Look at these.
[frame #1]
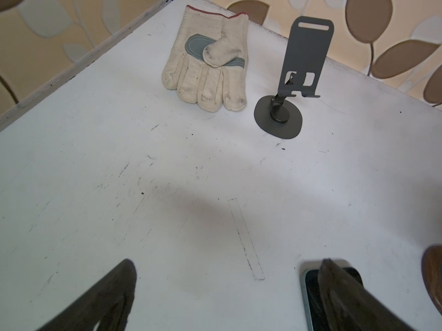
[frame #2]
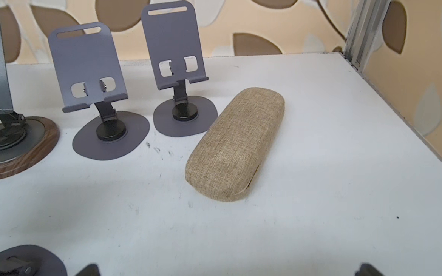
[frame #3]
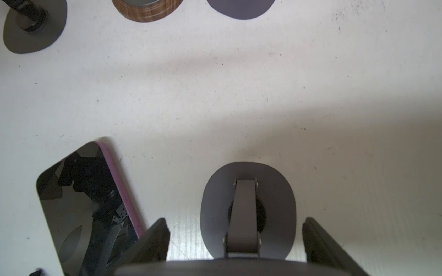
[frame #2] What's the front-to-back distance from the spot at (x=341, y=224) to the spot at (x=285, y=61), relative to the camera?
Looks like 22.8 cm.

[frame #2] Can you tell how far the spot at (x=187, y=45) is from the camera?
That's 28.6 cm.

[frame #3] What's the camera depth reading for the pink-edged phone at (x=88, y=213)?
Roughly 17.5 cm from the viewpoint.

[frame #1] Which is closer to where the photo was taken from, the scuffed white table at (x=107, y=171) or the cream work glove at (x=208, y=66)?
It's the scuffed white table.

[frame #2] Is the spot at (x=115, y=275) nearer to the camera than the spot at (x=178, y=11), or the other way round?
The spot at (x=115, y=275) is nearer the lens.

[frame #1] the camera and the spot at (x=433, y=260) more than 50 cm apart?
no

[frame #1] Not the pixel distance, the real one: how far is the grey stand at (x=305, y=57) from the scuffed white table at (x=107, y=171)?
The distance is about 27.9 cm.

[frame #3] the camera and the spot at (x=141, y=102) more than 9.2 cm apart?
yes

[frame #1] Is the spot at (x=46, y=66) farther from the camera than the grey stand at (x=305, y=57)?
yes

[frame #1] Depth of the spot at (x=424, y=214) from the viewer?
Close to 26.2 cm.

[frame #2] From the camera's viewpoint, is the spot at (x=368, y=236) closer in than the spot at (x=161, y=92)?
yes

